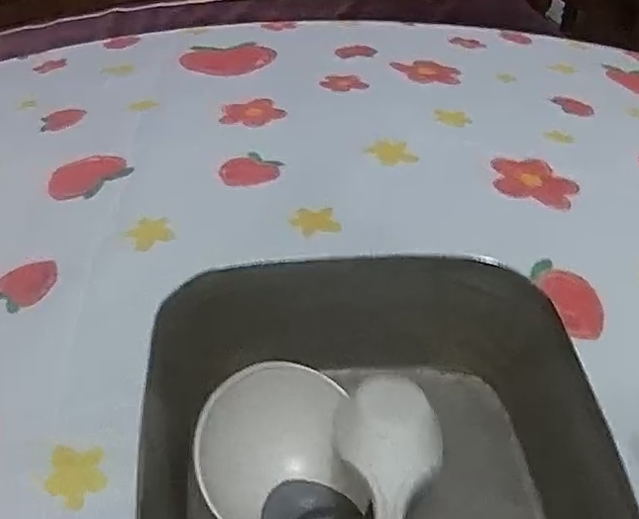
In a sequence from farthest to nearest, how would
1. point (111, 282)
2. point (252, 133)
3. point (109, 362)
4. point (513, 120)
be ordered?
point (513, 120) → point (252, 133) → point (111, 282) → point (109, 362)

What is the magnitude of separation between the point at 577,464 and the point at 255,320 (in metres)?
0.110

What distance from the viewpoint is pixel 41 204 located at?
0.328 meters

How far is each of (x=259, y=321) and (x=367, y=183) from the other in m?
0.157

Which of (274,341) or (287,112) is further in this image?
(287,112)

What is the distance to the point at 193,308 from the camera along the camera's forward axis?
18.5 cm

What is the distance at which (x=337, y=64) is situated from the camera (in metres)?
0.480

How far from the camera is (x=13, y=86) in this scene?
1.598ft

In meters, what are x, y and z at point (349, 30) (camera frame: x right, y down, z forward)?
(0.023, -0.223, 0.558)

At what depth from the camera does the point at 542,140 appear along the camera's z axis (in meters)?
0.393

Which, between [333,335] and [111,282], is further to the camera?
[111,282]

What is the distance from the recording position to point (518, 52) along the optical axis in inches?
21.35

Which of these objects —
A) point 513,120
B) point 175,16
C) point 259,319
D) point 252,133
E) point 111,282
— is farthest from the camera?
point 175,16

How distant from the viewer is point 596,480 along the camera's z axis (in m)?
0.145

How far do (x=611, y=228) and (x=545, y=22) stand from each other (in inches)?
34.31

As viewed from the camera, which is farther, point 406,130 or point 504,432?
point 406,130

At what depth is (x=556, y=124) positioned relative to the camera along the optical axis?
415 mm

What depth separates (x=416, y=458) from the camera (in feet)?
0.481

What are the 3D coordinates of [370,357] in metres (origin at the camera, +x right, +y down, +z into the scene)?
(0.018, 0.035, 0.216)

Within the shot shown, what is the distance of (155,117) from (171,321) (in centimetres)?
26.6

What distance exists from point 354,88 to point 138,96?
0.159 m

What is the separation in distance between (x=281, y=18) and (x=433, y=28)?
0.453 meters

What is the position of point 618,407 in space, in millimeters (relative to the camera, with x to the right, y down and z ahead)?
(119, 55, 216)
